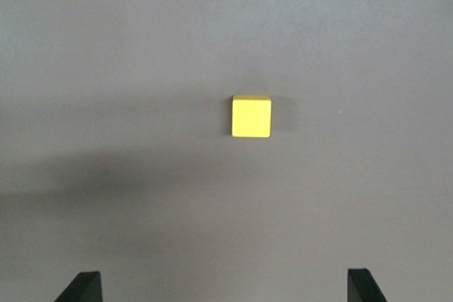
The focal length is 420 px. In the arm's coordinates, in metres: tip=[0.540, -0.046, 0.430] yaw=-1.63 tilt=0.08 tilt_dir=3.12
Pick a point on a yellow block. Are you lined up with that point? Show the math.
Yellow block: at (251, 110)
Spot straight below the gripper: (240, 114)
Error right in the image ~ 0.015 m
Error up in the image ~ 0.005 m
Image right, in the arm's axes = (cos(yaw), sin(yaw)) = (cos(-1.63), sin(-1.63)) = (-0.059, -0.998)
Image up, in the arm's axes = (-sin(yaw), cos(yaw)) = (0.998, -0.059)
Move = error right * image right + error up * image up = 0.015 * (-0.059, -0.998) + 0.005 * (0.998, -0.059) = (0.004, -0.015) m
New position = tip + move = (0.540, -0.046) + (0.004, -0.015) = (0.544, -0.061) m
Length of the move = sqrt(0.004**2 + (-0.015)**2) = 0.016 m
Lined up (within 0.02 m)? 0.016 < 0.02, so yes
